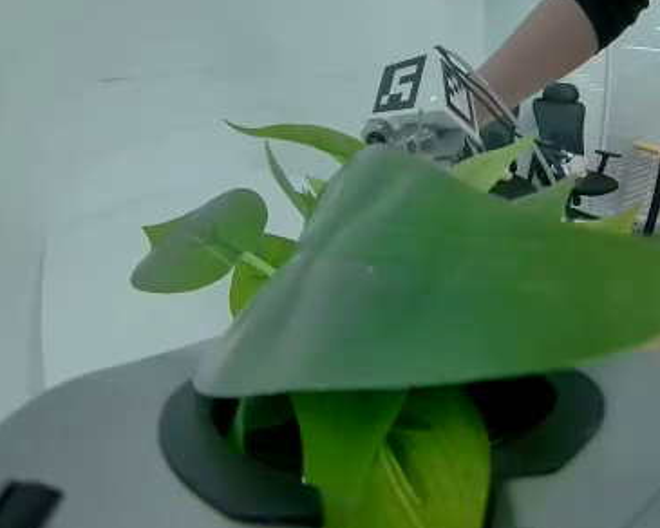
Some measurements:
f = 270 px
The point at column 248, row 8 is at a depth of 59.9 centimeters.
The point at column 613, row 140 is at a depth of 139.7 centimeters.
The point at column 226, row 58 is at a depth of 63.8 centimeters.
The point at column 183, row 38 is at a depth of 53.2 centimeters.
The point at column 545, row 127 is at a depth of 157.6 centimeters.
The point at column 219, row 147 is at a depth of 74.0 centimeters.
